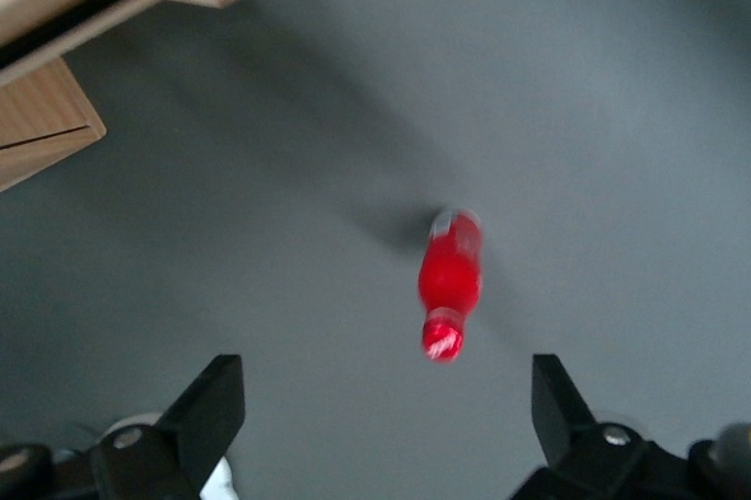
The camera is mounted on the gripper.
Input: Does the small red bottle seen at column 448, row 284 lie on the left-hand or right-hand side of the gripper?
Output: Easy: right.
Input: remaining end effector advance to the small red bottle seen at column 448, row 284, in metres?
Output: Around 0.215 m to go.
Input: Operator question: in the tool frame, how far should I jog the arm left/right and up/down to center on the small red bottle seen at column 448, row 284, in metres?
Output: It's 0.035 m to the right and 0.043 m down.
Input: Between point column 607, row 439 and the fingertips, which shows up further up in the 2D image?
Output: The fingertips are further up in the 2D image.
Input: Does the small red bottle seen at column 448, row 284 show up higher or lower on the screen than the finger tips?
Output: The small red bottle seen at column 448, row 284 is higher in the frame.
